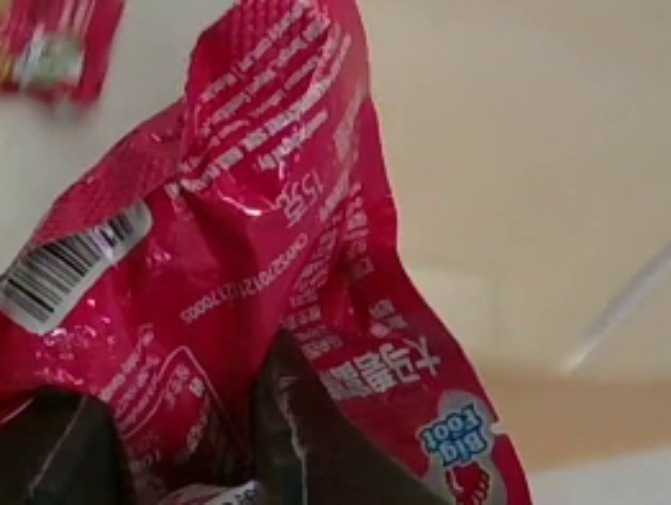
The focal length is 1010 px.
Operator: Camera distance of point column 170, row 457?
Robot: 5.0 inches
Operator: Depth of point column 44, row 252 from the viewer?
Robot: 4.5 inches
Operator: Could you estimate how far point column 498, row 449 is from the camera?
Robot: 5.3 inches
Operator: Tell me: point column 544, row 8 or point column 262, row 290, which is nearer the camera?
Robot: point column 262, row 290
